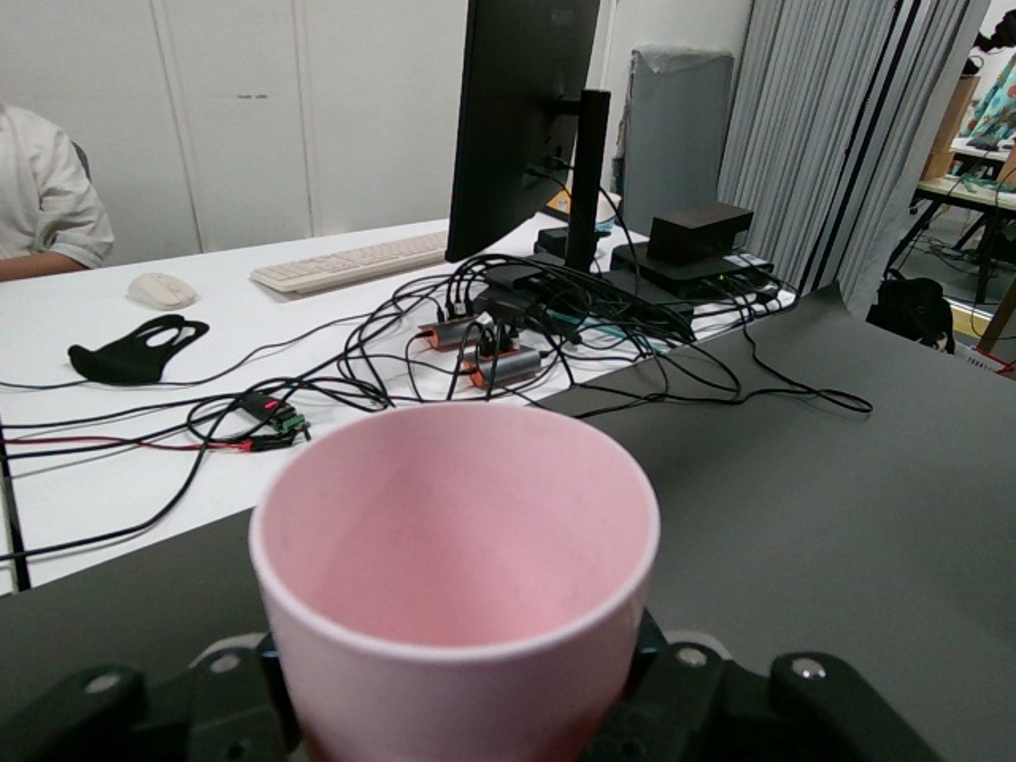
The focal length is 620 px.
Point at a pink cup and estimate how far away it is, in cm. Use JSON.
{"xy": [453, 554], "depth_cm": 15.2}
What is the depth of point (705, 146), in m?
2.291
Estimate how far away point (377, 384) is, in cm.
76.8
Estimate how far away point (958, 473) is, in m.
0.693
